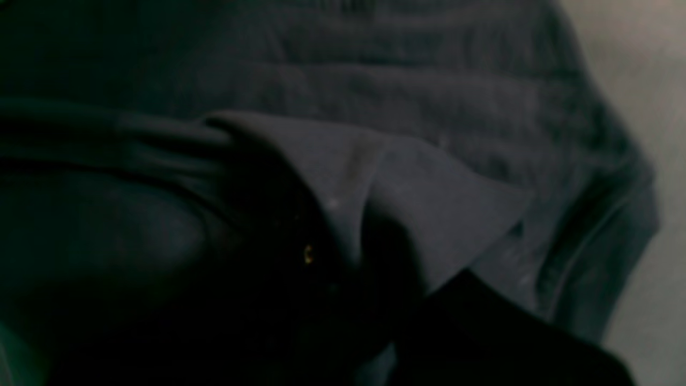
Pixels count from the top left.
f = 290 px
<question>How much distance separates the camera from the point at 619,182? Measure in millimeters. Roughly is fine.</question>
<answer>That's 119 mm.</answer>
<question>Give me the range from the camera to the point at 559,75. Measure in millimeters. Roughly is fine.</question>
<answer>It's 134 mm away.</answer>
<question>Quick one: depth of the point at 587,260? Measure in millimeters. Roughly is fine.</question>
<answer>The point at 587,260 sits about 111 mm away.</answer>
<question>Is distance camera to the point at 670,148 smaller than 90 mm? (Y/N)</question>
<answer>N</answer>
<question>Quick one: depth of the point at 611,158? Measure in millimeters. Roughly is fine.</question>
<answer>Close to 122 mm.</answer>
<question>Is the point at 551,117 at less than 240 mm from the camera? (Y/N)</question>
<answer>Y</answer>
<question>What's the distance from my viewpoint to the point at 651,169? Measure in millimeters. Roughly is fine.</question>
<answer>126 mm from the camera.</answer>
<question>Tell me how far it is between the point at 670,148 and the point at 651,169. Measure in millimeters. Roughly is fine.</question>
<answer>16 mm</answer>
